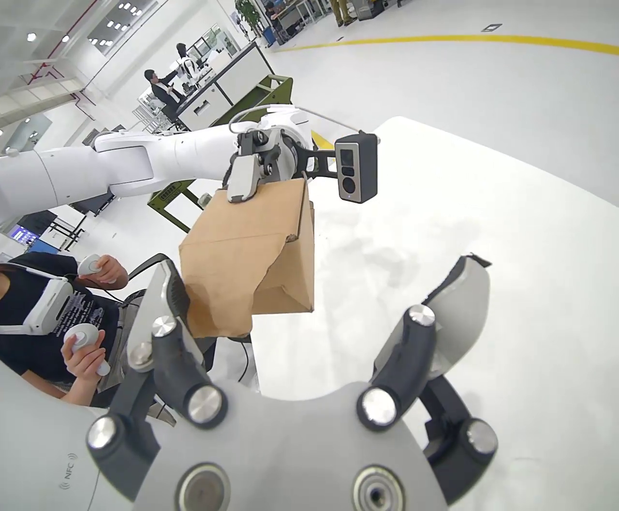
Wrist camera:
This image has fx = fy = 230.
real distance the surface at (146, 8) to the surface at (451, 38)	5735 millimeters
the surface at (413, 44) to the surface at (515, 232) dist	2940 millimeters
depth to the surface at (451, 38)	1928 millimeters
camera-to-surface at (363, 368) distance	344 millimeters
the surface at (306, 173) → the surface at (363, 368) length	297 millimeters
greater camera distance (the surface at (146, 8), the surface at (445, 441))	The surface at (146, 8)
